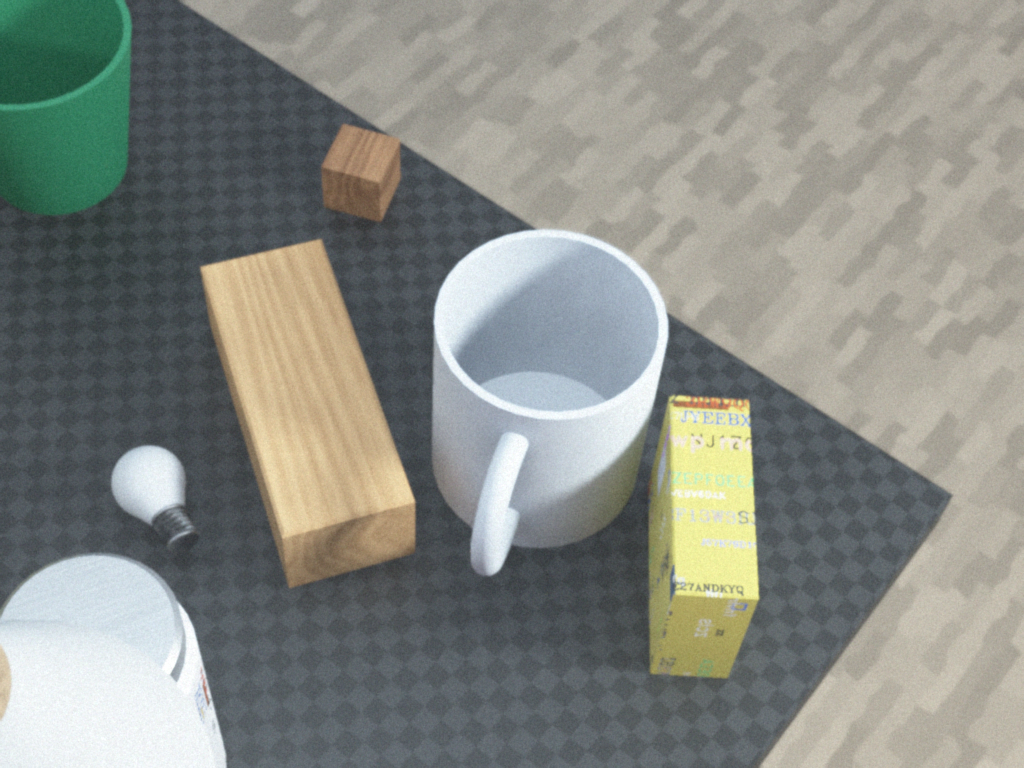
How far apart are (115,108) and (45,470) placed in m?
0.154

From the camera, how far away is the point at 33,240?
704mm

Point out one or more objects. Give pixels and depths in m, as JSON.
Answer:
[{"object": "block", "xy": [361, 172], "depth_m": 0.701}]

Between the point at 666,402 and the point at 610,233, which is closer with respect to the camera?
the point at 666,402

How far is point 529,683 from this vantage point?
1.974 feet

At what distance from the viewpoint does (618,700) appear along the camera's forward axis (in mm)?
600

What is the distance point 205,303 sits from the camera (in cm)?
69.0

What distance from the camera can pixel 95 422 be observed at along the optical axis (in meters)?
0.655

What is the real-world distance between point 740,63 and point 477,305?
1312 millimetres

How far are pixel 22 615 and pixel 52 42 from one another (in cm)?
32.5

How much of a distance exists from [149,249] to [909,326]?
110.9 centimetres

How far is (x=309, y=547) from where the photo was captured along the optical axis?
59.6cm

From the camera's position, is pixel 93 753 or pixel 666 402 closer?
pixel 93 753

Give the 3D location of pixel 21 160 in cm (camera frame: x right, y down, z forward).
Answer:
(-20.2, -9.2, 67.3)

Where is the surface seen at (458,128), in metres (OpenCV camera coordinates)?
(-0.058, -0.279, 1.781)

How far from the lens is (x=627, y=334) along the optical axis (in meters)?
0.623

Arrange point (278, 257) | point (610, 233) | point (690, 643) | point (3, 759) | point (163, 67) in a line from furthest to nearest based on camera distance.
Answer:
point (610, 233) > point (163, 67) > point (278, 257) > point (690, 643) > point (3, 759)

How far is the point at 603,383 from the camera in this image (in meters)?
0.662
